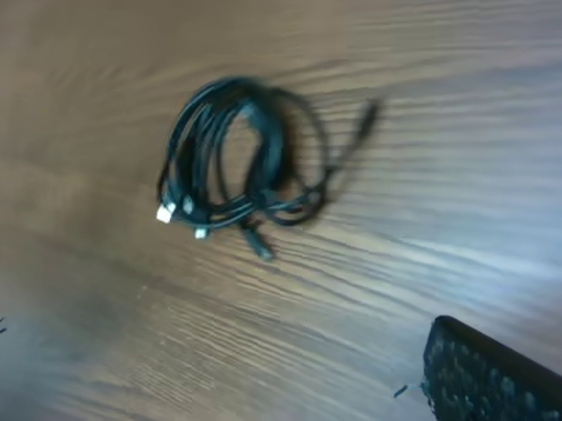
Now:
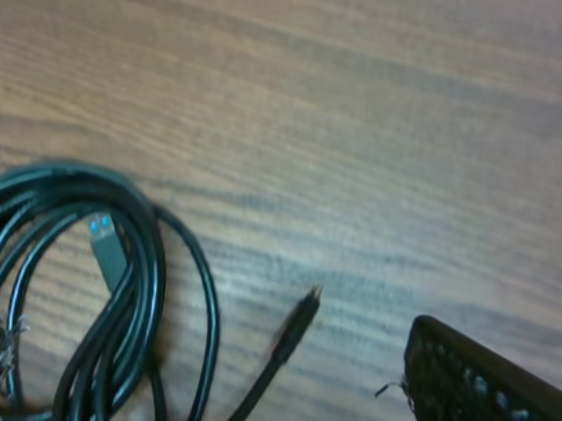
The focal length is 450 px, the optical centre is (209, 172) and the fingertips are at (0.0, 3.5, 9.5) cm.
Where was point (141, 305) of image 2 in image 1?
[274, 138]
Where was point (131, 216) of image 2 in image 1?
[260, 97]
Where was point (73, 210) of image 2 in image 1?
[232, 106]
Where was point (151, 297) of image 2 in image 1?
[278, 133]
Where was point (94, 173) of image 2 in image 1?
[235, 80]
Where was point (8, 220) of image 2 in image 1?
[200, 118]
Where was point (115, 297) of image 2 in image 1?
[259, 138]
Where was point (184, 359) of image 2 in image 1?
[308, 162]
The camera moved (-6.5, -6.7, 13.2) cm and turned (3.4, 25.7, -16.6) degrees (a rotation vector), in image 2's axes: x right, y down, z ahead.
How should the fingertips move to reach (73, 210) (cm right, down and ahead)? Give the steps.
Same point in image 1: (232, 106)
Lens distortion: small
With the camera's turn undone = (232, 106) rotated by (-3.4, -25.7, 16.6) degrees = (40, 108)
Disparity in y = 108 - 210 = -102 px
Pixels from centre = 108 - 172 = -64 px
Depth = (focal length · move down - pixels from centre · move ahead) / disparity = (450 · (-6.7) - (-64) · 13.2) / (-102) = (-3015 - (-844.8)) / (-102) = -2170.2 / (-102) = 21.3 cm
Right of the camera = (x - centre x) · depth / focal length = (73 - 209) · 21.3 / 450 = -6.4 cm
Down from the camera = (y - centre y) · depth / focal length = (210 - 172) · 21.3 / 450 = 1.8 cm
Offset = (right, down, depth) - fingertips = (-6.4, 1.8, 21.3) - (0.0, 3.5, 9.5) = (-6.4, -1.7, 11.8) cm
Would the fingertips close on that exact spot? no
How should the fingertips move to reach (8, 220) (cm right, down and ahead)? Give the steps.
Same point in image 1: (200, 118)
Lens distortion: small
With the camera's turn undone = (200, 118) rotated by (-3.4, -25.7, 16.6) degrees = (0, 109)
Disparity in y = 109 - 220 = -111 px
Pixels from centre = 109 - 172 = -63 px
Depth = (focal length · move down - pixels from centre · move ahead) / disparity = (450 · (-6.7) - (-63) · 13.2) / (-111) = (-3015 - (-831.6)) / (-111) = -2183.4 / (-111) = 19.7 cm
Right of the camera = (x - centre x) · depth / focal length = (8 - 209) · 19.7 / 450 = -8.8 cm
Down from the camera = (y - centre y) · depth / focal length = (220 - 172) · 19.7 / 450 = 2.1 cm
Offset = (right, down, depth) - fingertips = (-8.8, 2.1, 19.7) - (0.0, 3.5, 9.5) = (-8.8, -1.4, 10.2) cm
Would the fingertips close on that exact spot? no
